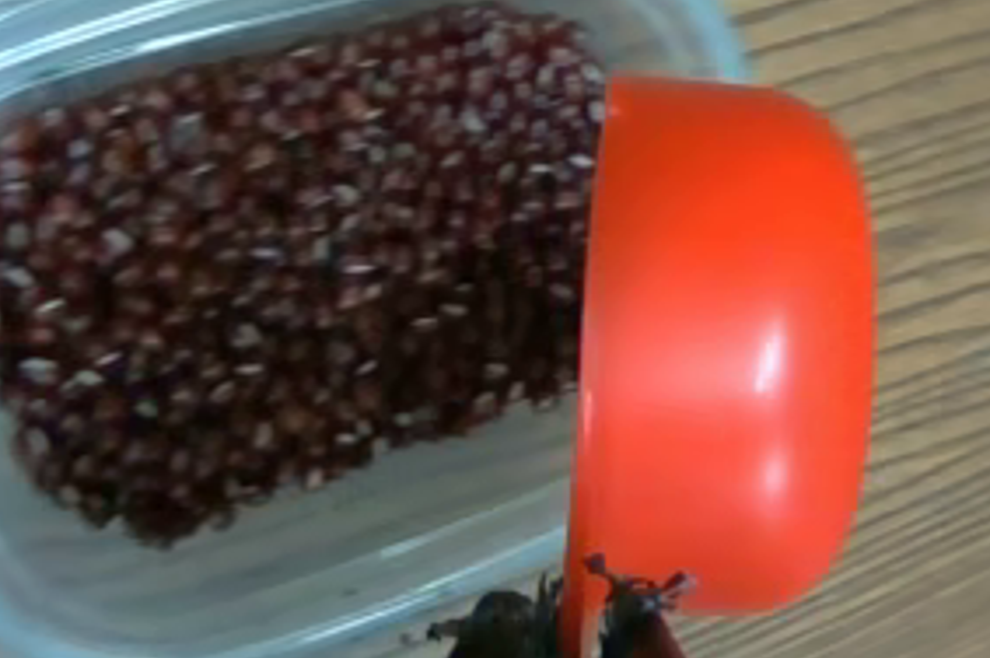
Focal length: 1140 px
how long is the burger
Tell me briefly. I can't spot any burger.
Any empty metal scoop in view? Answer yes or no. no
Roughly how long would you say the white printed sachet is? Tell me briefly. I don't see the white printed sachet anywhere in the frame.
